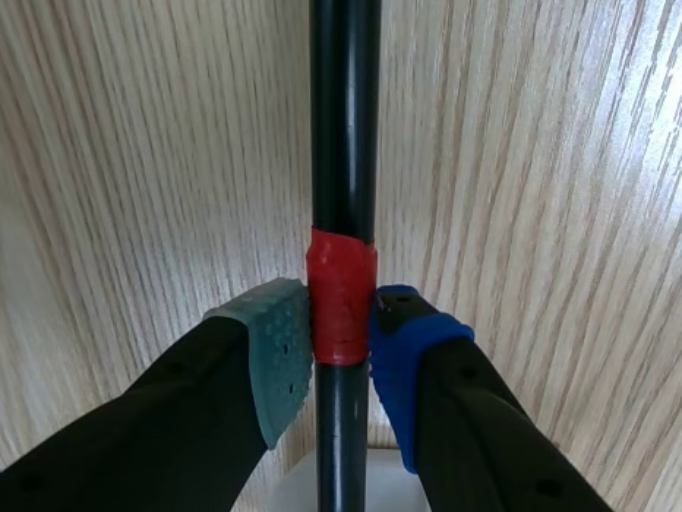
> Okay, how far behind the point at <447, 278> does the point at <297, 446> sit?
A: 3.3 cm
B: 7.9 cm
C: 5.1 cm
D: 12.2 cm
A: 3.3 cm
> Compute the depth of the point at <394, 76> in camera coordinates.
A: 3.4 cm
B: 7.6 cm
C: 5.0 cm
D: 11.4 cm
D: 11.4 cm
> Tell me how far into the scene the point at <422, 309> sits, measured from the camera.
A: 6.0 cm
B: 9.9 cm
B: 9.9 cm
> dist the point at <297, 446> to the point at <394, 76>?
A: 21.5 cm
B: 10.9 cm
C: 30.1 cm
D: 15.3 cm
B: 10.9 cm
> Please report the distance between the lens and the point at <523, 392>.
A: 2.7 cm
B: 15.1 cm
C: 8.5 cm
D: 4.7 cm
B: 15.1 cm
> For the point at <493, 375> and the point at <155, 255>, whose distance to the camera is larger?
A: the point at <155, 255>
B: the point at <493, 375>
A: the point at <155, 255>
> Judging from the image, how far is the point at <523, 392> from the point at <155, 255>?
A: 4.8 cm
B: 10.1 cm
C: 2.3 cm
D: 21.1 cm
B: 10.1 cm
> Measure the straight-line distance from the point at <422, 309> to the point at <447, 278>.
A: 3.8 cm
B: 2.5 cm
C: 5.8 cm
A: 3.8 cm
